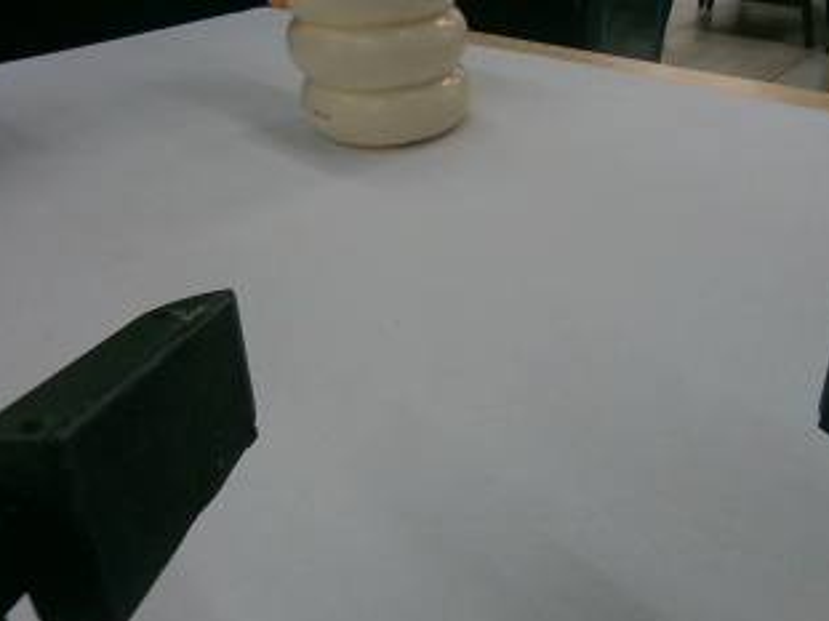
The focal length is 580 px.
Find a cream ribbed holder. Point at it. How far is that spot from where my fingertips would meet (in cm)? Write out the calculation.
Where the fingertips would meet: at (540, 353), depth ≈ 11.2 cm
Cream ribbed holder: at (377, 49), depth ≈ 29.8 cm
Forward = object depth - fingertip depth = 29.8 - 11.2 = 18.6 cm
Right of the fingertips ≈ -6.9 cm
Down from the fingertips ≈ -14.6 cm
Distance = sqrt(forward^2 + right^2 + down^2) = sqrt(18.6^2 + (-6.9)^2 + (-14.6)^2) = 24.6 cm
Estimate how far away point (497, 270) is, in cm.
23.6
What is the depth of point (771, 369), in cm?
18.7
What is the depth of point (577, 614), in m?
0.130
